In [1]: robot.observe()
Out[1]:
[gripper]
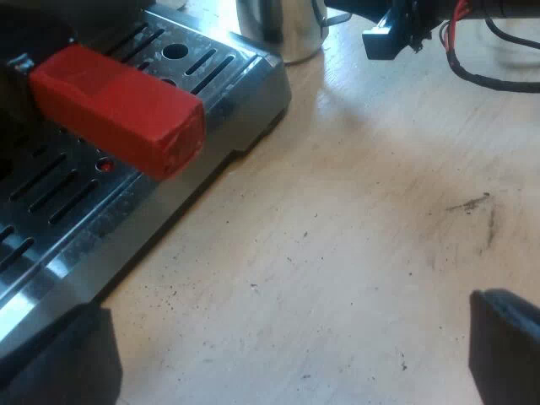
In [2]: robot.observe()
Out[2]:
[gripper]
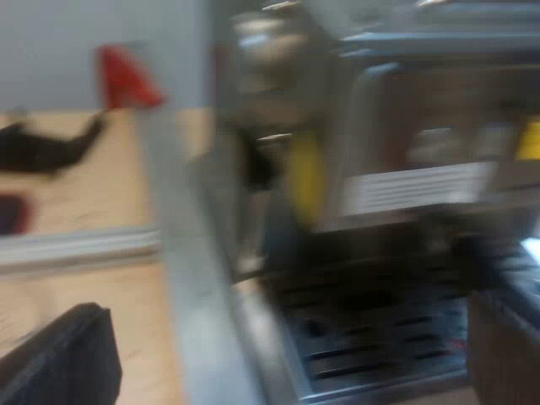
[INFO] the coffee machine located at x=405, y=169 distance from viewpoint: 0.229 meters
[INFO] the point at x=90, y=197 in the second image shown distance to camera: 0.558 meters
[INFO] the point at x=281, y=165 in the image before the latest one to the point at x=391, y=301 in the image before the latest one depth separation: 0.069 meters
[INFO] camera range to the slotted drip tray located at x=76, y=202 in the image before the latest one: 0.294 meters
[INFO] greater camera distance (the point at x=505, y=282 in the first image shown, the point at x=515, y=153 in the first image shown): The point at x=515, y=153 in the first image shown
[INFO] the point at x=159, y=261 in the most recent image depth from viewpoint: 0.447 meters
